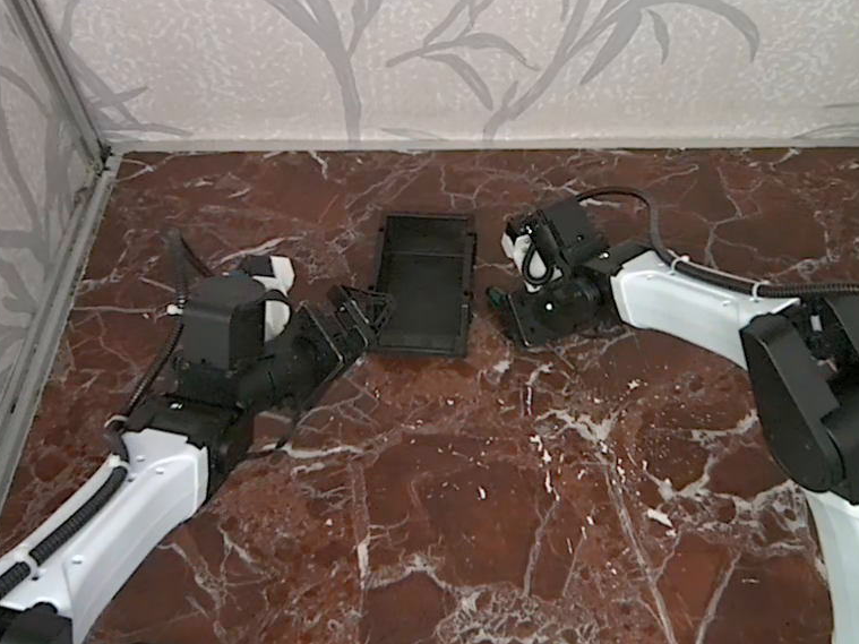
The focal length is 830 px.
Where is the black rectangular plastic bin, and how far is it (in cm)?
(387, 317), 80.4 cm
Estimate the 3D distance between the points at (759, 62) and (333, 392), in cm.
73.9
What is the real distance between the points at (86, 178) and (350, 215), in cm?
43.3
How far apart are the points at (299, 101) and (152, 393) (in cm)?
62.9
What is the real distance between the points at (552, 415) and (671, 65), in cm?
53.2
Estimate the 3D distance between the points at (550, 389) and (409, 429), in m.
0.173
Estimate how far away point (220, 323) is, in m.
0.649
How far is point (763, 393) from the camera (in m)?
0.589
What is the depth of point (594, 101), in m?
1.225
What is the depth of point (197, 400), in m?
0.673
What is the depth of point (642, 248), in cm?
77.8
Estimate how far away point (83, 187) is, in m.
1.246
